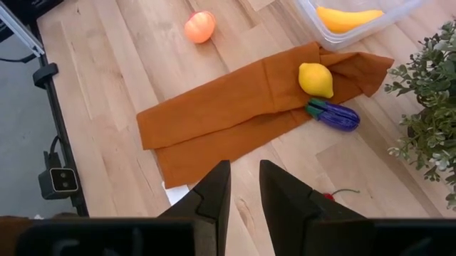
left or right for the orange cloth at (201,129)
left

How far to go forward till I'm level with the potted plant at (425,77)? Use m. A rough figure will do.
0.12

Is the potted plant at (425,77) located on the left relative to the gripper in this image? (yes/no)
no

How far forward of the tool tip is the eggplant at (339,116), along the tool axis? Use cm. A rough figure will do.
21

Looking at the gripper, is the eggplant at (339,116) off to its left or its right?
right

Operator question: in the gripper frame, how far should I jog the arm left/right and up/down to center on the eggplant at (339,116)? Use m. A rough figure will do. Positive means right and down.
[0.15, 0.04]

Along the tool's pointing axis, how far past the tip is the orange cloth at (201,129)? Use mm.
260

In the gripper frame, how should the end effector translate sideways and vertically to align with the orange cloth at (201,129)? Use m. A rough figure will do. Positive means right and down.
[-0.05, 0.08]

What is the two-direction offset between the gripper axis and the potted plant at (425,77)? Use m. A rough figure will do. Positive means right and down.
[0.18, -0.03]

